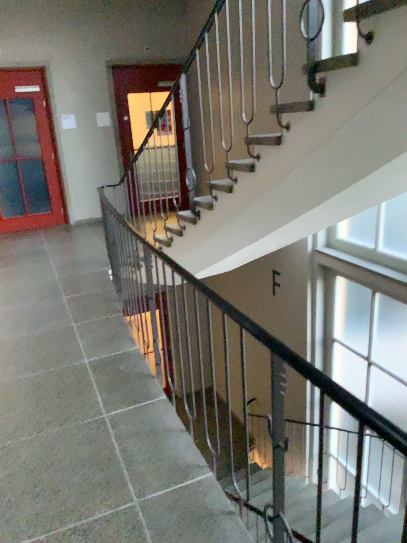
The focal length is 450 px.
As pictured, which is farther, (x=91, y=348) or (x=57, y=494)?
(x=91, y=348)

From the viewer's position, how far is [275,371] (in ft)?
4.47

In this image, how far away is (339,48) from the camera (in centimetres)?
186

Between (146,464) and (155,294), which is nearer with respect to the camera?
(146,464)

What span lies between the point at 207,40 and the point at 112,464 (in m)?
2.50

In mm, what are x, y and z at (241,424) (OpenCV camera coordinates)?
(126, 513, 1456)

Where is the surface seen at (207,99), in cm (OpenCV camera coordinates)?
(3, -108, 294)

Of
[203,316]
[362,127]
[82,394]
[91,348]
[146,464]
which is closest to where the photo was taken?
[203,316]

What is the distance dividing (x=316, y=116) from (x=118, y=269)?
2.21 m

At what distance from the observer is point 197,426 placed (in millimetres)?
2189

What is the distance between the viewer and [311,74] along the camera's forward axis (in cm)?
202

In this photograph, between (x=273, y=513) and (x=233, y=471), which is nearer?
(x=273, y=513)

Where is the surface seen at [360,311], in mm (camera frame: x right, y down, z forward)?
(1717, 503, 4898)

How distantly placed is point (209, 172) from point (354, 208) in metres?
1.02

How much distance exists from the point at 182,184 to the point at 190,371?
73.6 inches

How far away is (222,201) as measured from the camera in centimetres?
315

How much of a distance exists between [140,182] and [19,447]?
2615mm

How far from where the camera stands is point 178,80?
3.34m

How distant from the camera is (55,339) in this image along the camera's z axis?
3.52 m

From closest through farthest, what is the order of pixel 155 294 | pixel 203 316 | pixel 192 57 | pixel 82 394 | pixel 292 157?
1. pixel 203 316
2. pixel 292 157
3. pixel 155 294
4. pixel 82 394
5. pixel 192 57

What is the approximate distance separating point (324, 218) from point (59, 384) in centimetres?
217

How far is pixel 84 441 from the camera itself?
234 centimetres

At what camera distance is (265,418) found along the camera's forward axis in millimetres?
1395
